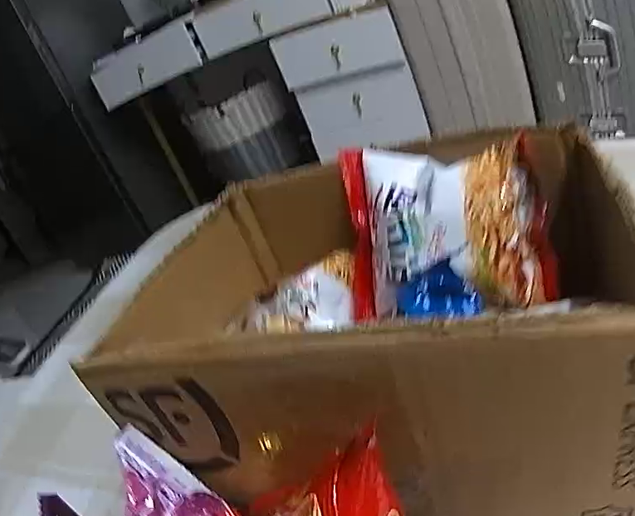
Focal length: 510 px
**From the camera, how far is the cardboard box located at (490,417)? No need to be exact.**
14 centimetres

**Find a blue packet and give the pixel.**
(435,294)

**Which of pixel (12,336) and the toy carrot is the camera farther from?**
not in view

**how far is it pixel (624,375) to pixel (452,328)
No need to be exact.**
5 centimetres

